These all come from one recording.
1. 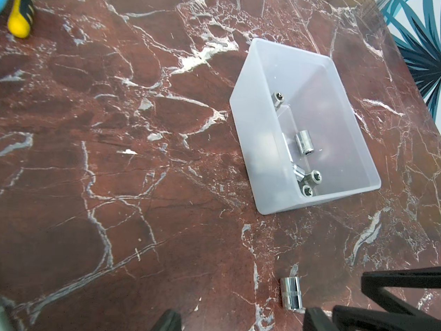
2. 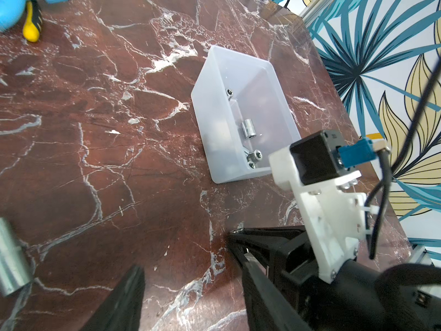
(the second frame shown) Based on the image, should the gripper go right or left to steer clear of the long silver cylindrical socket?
Right.

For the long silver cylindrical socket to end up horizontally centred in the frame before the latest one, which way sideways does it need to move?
Left.

